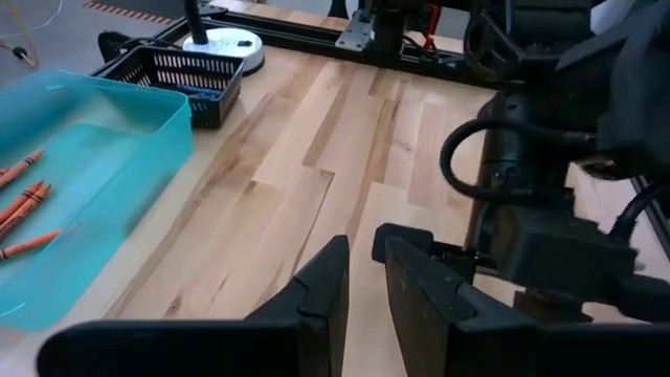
For someone behind the camera facing the same way, is the teal tray at <108, 126> on their left-hand side? Yes.
Which vertical rule-of-thirds line is the orange crayon at <13, 250> nearer to: left or right? Left.
